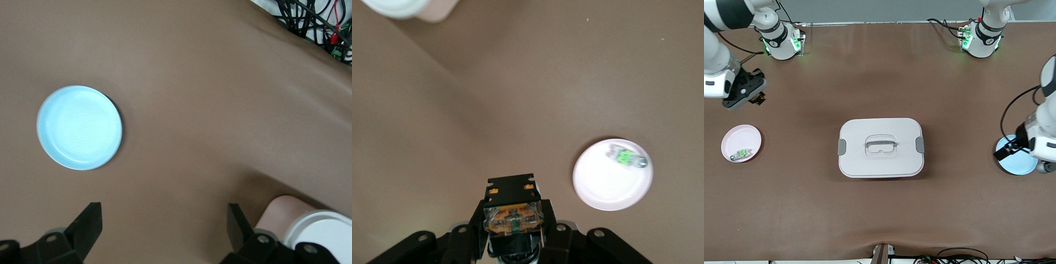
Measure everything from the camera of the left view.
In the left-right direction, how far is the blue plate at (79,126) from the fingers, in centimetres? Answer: 20.9 centimetres left.
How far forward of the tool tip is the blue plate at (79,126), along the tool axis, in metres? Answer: About 0.317 metres.
